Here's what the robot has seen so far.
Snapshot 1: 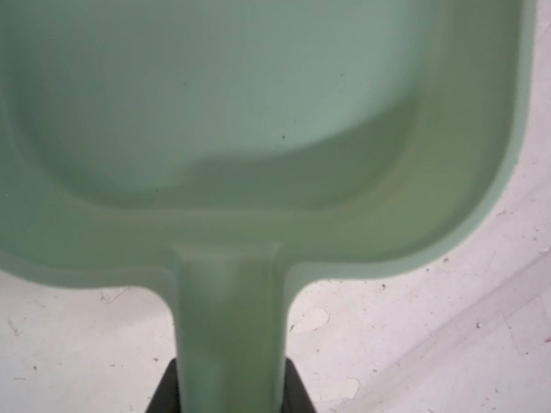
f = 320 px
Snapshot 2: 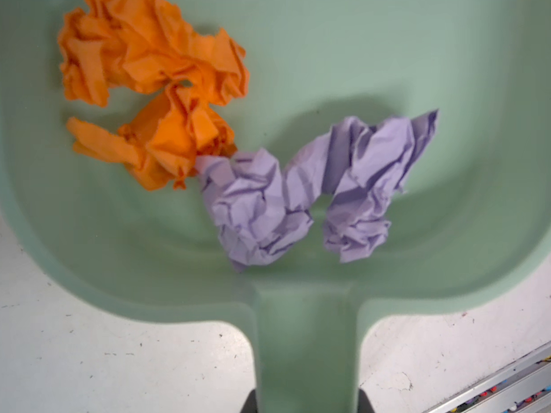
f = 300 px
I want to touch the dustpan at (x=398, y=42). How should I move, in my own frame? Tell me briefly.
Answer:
Travel 2.8 centimetres to the right, 9.6 centimetres up and 4.4 centimetres forward.
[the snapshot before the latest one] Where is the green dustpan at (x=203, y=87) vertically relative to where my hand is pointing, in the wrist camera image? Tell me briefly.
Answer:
Around 7.2 centimetres up, I think.
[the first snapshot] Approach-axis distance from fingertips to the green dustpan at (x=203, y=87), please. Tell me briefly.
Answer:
3.6 centimetres in the pointing direction.
